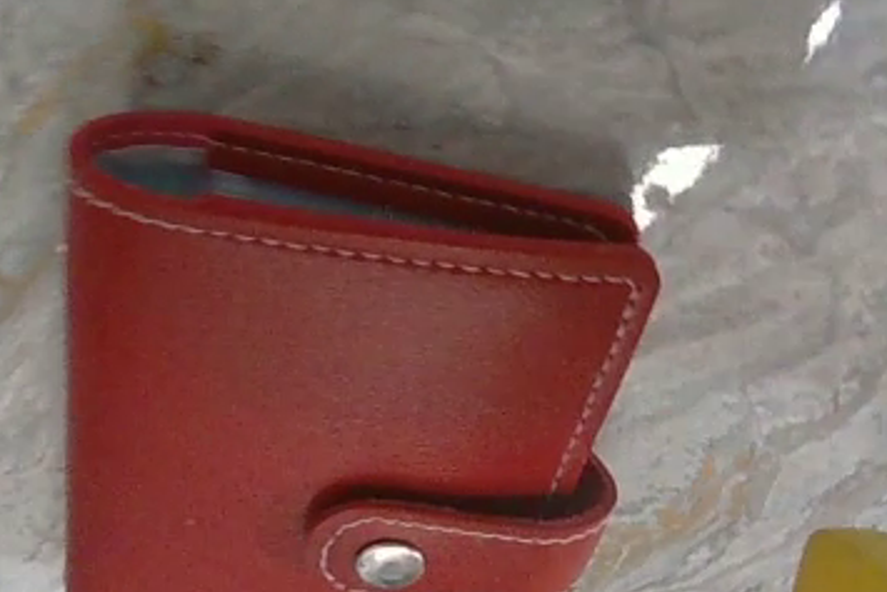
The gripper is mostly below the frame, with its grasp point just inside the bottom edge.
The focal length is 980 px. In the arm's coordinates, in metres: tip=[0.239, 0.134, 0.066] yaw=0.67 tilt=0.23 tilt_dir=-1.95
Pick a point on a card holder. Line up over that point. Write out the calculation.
Card holder: pixel (351, 440)
Going straight down, the gripper lands at: (378, 353)
Error right in the picture ≈ -0.004 m
Error up in the picture ≈ -0.016 m
Picture right, in the arm's axes = (cos(yaw), sin(yaw)) = (cos(0.67), sin(0.67)) = (0.784, 0.621)
Picture up, in the arm's axes = (-sin(yaw), cos(yaw)) = (-0.621, 0.784)
Move = error right · picture right + error up · picture up = -0.004 · (0.784, 0.621) + (-0.016) · (-0.621, 0.784) = (0.007, -0.015) m
Target = tip + move = (0.239, 0.134) + (0.007, -0.015) = (0.246, 0.119) m
Length of the move = √(0.007² + (-0.015)²) = 0.017 m
Lined up before moving (within 0.02 m)? 0.017 < 0.02, so yes
